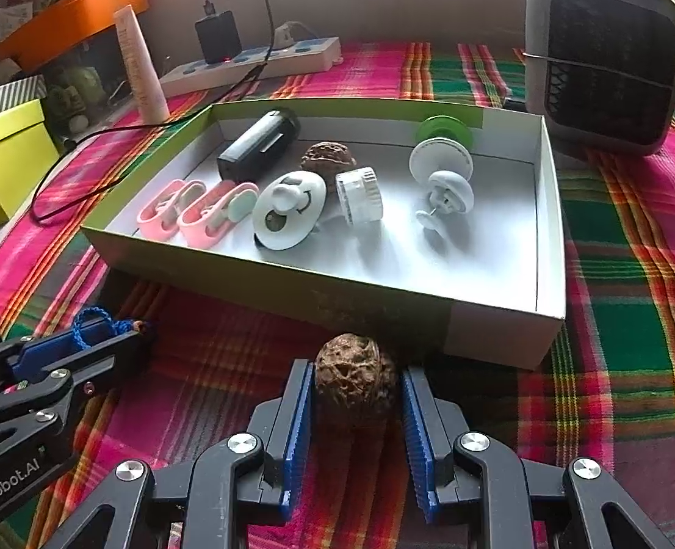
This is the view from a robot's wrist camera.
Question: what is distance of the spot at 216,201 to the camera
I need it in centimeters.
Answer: 20.6

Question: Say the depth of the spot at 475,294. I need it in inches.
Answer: 6.0

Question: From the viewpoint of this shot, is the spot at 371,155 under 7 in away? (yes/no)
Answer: no

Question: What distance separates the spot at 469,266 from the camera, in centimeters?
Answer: 16.2

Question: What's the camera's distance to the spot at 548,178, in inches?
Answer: 6.0

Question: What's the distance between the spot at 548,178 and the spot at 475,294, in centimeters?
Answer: 6.8

